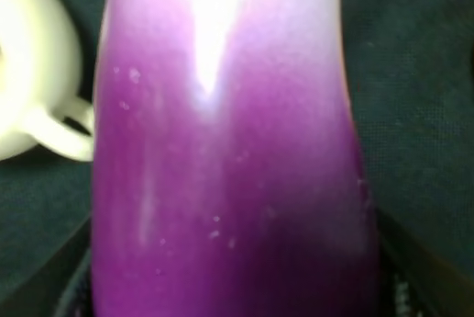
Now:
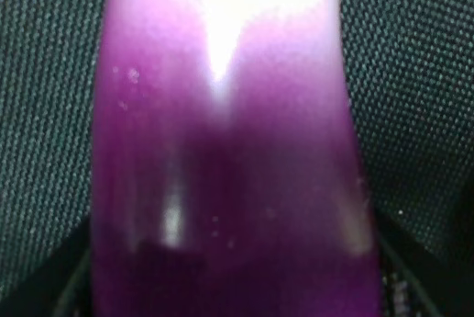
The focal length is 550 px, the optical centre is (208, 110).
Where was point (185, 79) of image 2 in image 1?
moved
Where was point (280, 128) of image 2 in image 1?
moved
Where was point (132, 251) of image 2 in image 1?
moved
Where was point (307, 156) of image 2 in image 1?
moved
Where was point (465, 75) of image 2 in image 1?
out of view
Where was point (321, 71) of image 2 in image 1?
moved
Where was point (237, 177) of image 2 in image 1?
moved
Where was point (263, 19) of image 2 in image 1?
moved
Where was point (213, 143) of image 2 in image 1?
moved
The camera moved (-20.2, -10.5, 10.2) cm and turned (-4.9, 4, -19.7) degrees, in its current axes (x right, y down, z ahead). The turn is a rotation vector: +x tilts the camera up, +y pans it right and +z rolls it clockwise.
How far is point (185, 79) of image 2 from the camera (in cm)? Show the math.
In image 1: it moved, so can't triangulate
Depth by eye ≈ 7.5 cm
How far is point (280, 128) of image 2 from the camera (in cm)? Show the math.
In image 1: it moved, so can't triangulate
Depth by eye ≈ 7.6 cm
